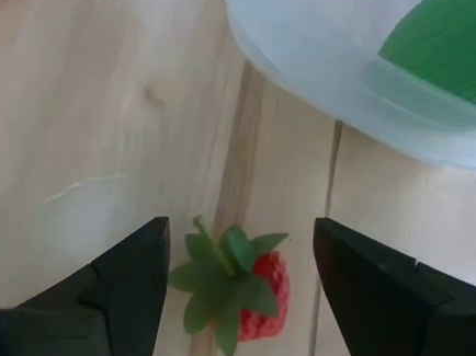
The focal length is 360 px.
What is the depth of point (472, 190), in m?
0.160
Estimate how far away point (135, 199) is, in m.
0.130
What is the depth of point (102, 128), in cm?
13.4
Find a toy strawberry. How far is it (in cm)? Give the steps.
Position in the image: (233, 276)
Opposite edges: (218, 344), (241, 229)
Apparent size = √((241 - 218)² + (344 - 229)²) = 117 px
Actual size ≈ 3.4 cm
Distance = focal length · actual size / apparent size = 360 · 3.4 / 117 = 10.5 cm
